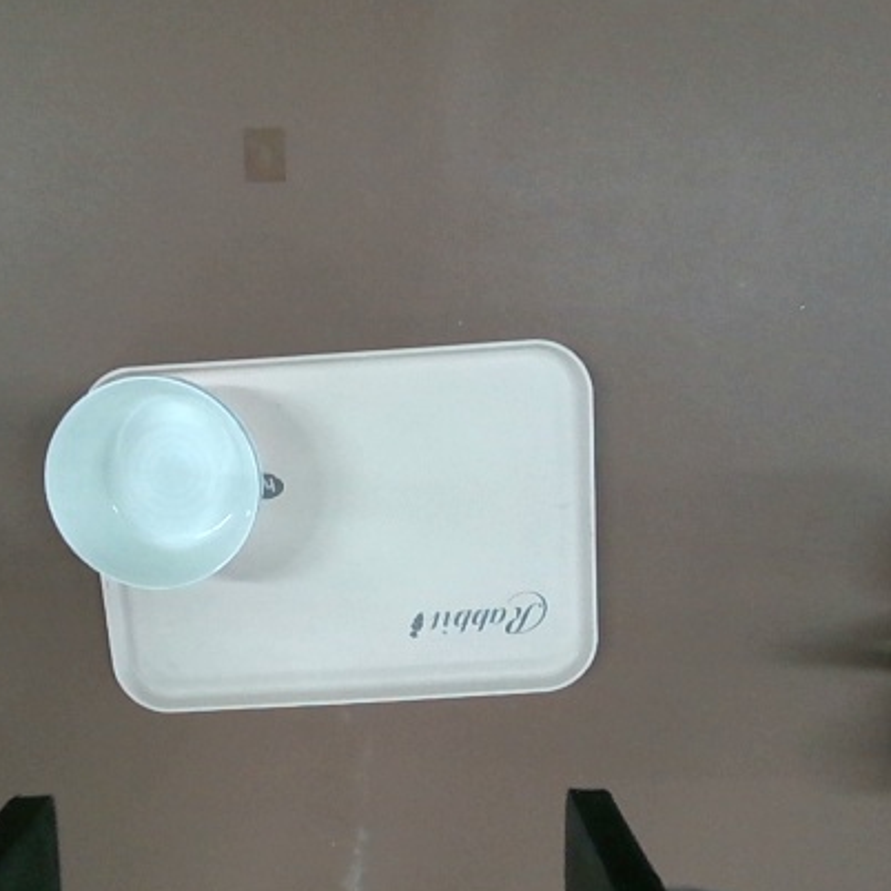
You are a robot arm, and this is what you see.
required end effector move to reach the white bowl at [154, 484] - Left: 12 cm, up: 3 cm, forward: 36 cm
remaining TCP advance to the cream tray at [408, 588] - 38 cm
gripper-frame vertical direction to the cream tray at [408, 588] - Down
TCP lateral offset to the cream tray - Right: 3 cm
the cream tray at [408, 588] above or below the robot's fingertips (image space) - Above
